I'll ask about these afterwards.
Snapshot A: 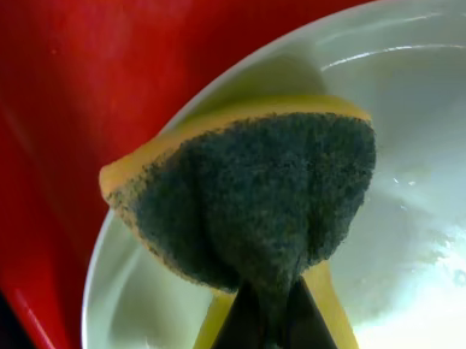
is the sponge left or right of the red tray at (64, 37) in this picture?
Right
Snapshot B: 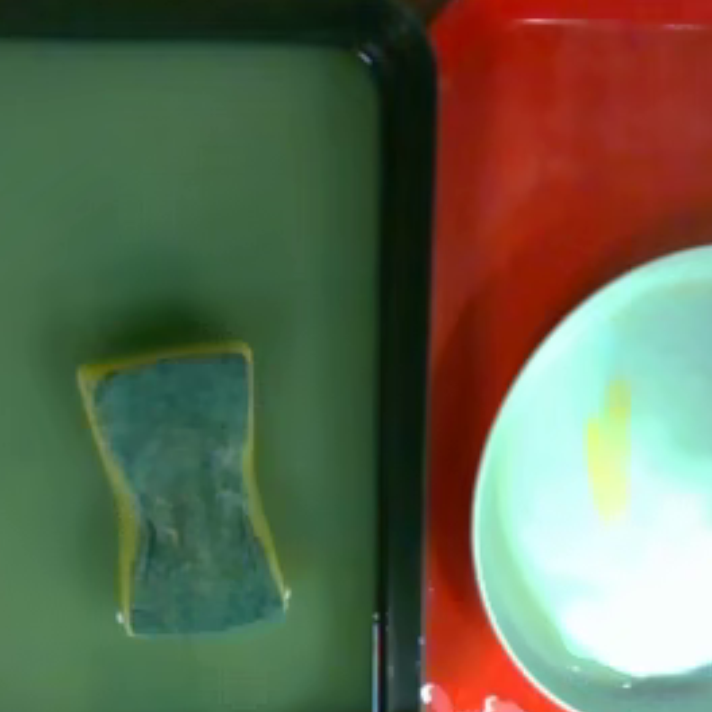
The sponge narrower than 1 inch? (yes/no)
No
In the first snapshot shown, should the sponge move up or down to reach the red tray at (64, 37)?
Up
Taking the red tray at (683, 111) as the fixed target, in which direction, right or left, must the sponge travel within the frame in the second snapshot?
Right
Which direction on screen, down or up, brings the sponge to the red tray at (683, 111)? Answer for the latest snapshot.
Up
